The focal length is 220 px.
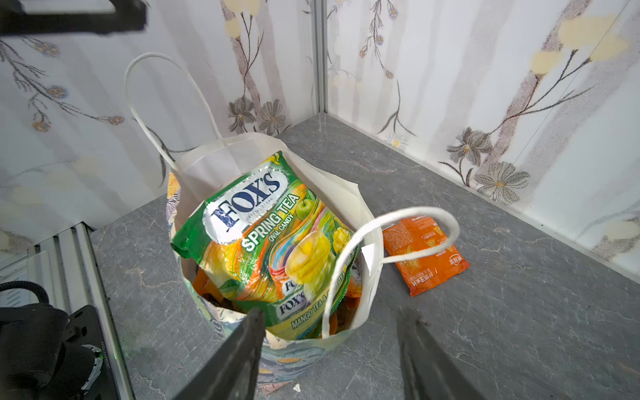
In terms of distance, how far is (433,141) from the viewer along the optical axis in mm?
619

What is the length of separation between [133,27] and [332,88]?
27.51 inches

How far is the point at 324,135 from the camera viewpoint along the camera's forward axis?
0.724 meters

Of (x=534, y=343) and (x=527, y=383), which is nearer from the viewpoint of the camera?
(x=527, y=383)

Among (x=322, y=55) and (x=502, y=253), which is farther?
(x=322, y=55)

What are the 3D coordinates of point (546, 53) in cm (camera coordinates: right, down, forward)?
(38.2, -22.8, 39.6)

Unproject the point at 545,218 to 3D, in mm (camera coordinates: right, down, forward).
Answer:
(491, 56, 511)

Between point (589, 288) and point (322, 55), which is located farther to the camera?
point (322, 55)

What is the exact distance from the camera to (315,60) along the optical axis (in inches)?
28.99

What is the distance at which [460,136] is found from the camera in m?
0.565

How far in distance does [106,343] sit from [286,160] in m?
0.407

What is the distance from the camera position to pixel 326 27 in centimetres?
68.1

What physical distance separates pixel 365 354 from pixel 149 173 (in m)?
0.611

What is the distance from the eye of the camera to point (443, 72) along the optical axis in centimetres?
52.4

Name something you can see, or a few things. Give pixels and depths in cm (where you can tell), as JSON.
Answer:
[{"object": "white cord handle", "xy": [415, 210]}, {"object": "bag", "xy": [298, 352], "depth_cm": 15.9}, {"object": "green packet", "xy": [256, 225], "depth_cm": 19.5}, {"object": "orange packet", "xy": [433, 271], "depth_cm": 41.9}]

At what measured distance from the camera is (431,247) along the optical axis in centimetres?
43.8

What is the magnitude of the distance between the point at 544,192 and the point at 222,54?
2.605ft

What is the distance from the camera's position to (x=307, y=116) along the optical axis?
84.2 centimetres
